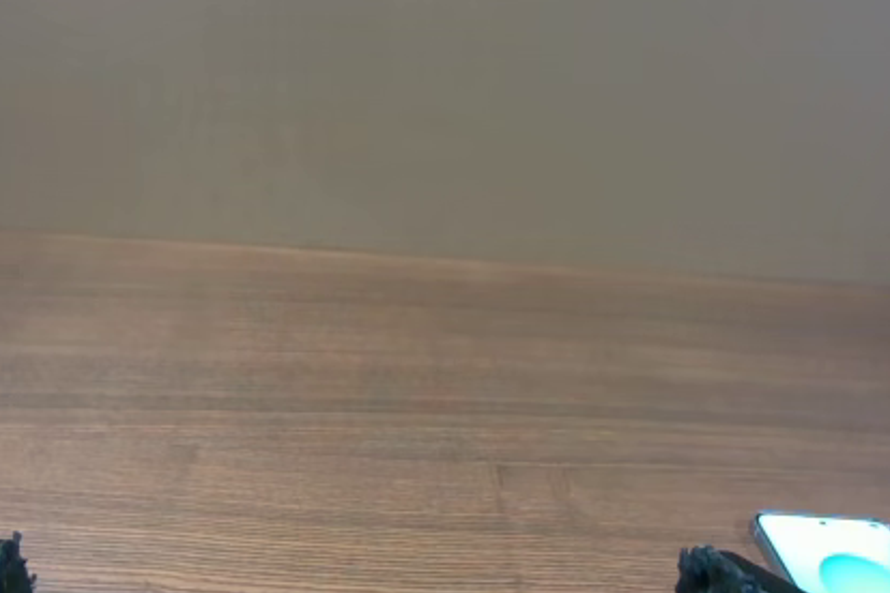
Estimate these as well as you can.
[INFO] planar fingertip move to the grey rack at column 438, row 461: grey rack not visible
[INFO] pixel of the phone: column 876, row 587
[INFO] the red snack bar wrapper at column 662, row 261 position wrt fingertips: no red snack bar wrapper visible
